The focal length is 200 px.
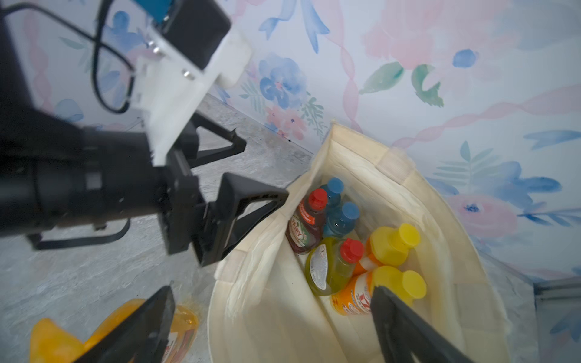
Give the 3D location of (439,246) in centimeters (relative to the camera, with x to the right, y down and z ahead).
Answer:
(19.4, 7.3, 24.4)

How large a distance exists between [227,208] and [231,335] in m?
0.216

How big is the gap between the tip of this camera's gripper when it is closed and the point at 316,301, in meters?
0.385

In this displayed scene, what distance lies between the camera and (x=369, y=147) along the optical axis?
0.278 meters

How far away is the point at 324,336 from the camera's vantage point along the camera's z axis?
1.289 ft

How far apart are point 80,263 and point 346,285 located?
53.2 centimetres

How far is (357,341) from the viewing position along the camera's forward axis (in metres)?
0.404

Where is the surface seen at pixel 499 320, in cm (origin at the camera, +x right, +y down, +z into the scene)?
(20.0, 11.6, 18.3)

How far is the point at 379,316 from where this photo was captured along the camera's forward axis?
9.0cm

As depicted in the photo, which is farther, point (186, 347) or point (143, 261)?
point (143, 261)

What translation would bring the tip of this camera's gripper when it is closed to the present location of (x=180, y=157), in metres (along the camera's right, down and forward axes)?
(-0.066, -0.066, 0.042)

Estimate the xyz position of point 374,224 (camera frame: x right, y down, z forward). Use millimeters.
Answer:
(173, 71, 364)

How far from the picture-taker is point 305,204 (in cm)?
35.1

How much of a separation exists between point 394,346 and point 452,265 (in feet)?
0.679

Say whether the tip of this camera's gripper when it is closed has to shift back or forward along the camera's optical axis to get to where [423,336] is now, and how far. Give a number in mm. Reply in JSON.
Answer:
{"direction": "back", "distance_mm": 30}

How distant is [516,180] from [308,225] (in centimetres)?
43.6

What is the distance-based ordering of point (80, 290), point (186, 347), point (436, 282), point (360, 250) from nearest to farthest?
point (436, 282)
point (360, 250)
point (186, 347)
point (80, 290)

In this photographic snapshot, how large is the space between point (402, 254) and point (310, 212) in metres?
0.144

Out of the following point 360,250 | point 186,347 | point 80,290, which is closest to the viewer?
point 360,250

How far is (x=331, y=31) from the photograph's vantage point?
41.6 centimetres

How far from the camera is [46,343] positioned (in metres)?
0.153

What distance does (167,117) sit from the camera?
0.134 meters

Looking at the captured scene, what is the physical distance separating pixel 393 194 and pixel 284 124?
1.397 ft

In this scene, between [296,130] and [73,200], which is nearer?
[73,200]

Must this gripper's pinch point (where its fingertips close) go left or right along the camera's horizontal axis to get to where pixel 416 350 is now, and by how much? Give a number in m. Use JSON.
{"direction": "right", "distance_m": 0.047}

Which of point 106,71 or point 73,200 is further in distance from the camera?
point 106,71

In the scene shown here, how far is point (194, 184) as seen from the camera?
0.420 ft
